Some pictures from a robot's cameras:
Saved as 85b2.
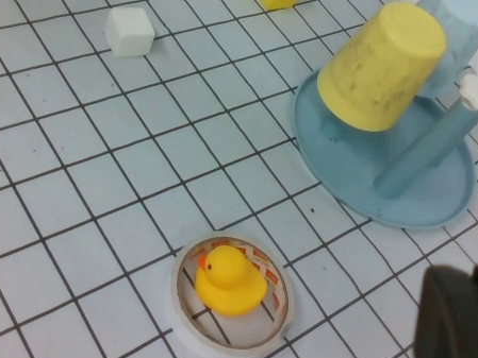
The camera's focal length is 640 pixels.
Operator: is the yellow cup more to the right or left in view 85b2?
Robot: right
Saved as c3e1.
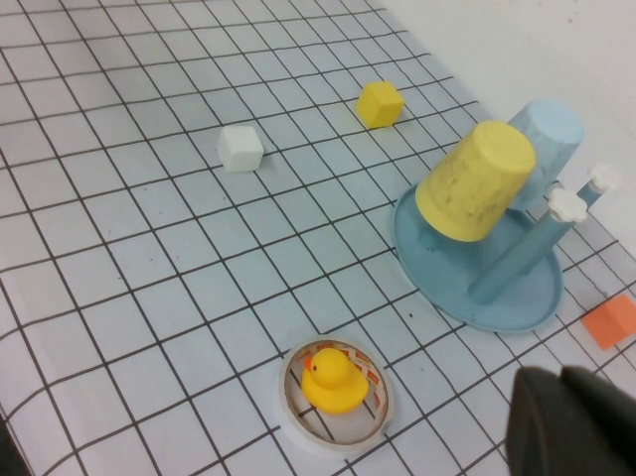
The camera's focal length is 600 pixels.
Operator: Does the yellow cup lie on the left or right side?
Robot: right
